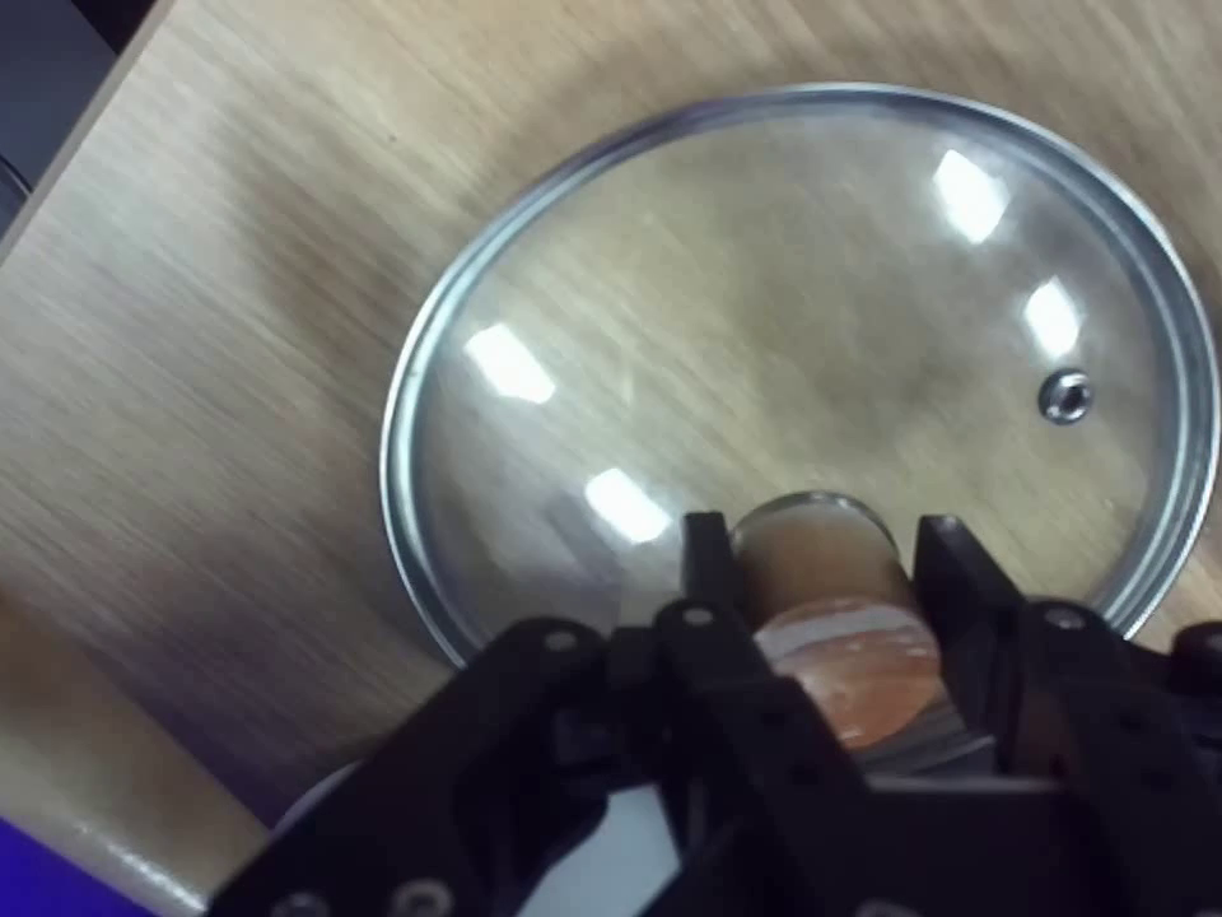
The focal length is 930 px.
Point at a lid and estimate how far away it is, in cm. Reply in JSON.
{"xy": [829, 291], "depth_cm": 19.8}
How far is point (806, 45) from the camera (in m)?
0.174
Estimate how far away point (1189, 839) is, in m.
0.078
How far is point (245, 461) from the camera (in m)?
0.223
